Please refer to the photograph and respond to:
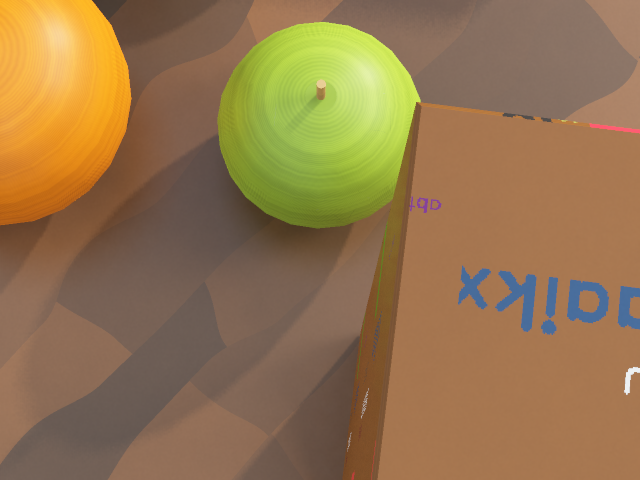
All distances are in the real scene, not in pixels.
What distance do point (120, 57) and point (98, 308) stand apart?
8.0cm

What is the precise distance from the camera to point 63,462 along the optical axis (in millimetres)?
405

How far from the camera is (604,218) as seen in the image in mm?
188

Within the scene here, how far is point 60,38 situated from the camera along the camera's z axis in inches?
14.39

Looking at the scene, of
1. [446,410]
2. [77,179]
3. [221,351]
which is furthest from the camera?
[221,351]

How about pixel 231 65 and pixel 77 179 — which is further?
pixel 231 65

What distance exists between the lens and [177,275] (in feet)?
1.371

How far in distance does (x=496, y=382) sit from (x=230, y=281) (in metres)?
0.240

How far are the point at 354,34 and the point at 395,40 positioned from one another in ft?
0.169

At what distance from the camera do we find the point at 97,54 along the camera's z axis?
1.228 ft

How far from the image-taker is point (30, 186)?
37.1 cm

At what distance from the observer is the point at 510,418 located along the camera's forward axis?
182mm

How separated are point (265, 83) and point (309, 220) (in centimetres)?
4.2

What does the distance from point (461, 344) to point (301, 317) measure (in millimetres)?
233

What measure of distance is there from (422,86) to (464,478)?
0.868ft

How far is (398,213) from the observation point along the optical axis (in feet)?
0.681

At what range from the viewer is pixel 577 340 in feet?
0.605

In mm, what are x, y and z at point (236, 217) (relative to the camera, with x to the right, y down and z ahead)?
(-26, -7, 422)

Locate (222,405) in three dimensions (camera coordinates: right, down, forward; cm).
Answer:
(-3.0, 5.1, 40.9)

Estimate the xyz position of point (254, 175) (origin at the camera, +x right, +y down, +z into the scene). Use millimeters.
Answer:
(-19, -18, 381)

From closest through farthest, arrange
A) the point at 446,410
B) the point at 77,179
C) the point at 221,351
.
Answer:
the point at 446,410, the point at 77,179, the point at 221,351

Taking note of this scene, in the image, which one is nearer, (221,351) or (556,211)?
(556,211)
